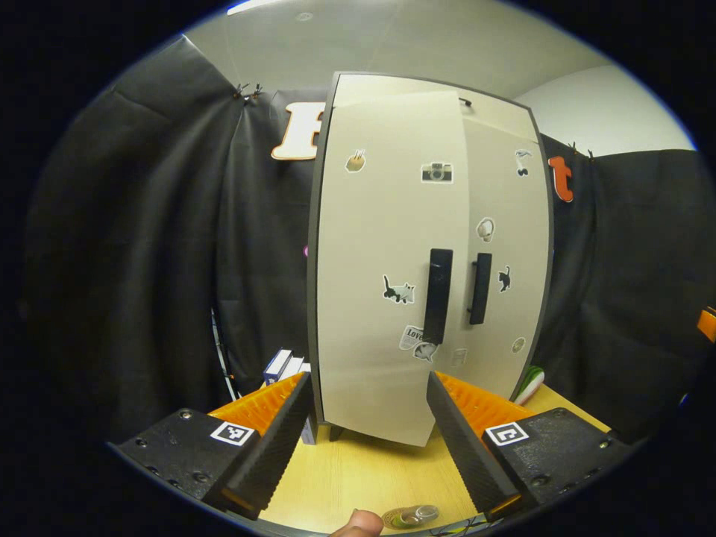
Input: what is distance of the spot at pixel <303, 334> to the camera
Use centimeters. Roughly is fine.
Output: It's roughly 69 centimeters from the lens.
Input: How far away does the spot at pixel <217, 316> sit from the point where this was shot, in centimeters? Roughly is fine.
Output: 61 centimeters.
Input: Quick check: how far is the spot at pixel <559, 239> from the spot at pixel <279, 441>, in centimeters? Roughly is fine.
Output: I'd say 113 centimeters.
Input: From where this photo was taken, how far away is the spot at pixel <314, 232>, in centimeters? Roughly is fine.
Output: Somewhere near 34 centimeters.
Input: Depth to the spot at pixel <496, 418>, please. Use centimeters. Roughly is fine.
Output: Around 7 centimeters.
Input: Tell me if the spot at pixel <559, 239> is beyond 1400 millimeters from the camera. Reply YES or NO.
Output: NO
